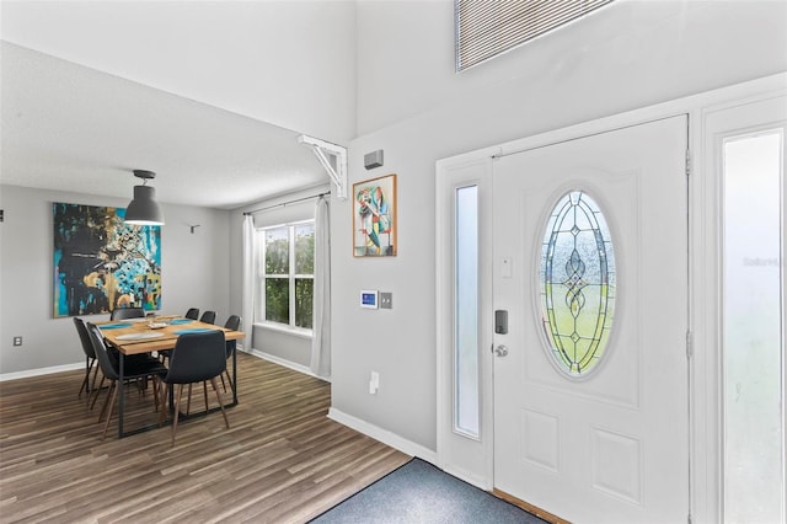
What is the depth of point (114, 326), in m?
4.035
